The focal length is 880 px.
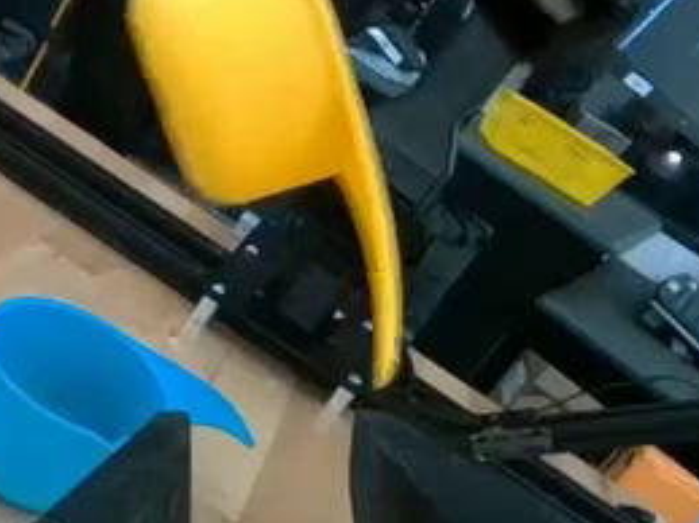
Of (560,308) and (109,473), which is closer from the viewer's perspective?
(109,473)

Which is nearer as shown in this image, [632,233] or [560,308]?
[560,308]

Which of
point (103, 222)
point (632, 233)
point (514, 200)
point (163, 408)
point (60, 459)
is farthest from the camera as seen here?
point (632, 233)

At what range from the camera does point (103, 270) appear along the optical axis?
1.791 feet

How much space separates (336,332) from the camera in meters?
0.592

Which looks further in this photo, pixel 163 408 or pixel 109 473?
pixel 163 408

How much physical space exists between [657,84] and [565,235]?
0.174 meters

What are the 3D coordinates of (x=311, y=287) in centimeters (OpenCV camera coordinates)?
(-2.7, 1.7, 58.2)

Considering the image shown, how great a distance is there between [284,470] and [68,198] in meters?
0.245

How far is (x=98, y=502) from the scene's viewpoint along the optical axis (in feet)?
0.244

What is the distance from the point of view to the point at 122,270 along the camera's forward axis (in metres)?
0.562

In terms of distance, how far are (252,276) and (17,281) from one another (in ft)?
0.553

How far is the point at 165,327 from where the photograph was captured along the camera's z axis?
1.751ft

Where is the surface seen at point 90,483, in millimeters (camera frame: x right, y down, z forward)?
(-25, 21, 80)

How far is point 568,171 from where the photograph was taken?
0.992 m

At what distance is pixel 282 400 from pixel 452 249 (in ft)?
1.523

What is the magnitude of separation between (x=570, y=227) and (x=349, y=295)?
427 millimetres

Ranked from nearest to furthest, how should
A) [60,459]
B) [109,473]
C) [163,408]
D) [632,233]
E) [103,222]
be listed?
[109,473], [60,459], [163,408], [103,222], [632,233]

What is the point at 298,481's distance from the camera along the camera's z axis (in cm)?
47.8

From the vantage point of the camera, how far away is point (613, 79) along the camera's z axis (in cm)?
88.2

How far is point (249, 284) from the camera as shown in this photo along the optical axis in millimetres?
588

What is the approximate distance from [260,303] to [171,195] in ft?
0.611

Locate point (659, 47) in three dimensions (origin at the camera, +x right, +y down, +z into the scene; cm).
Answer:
(28.1, -19.9, 88.5)
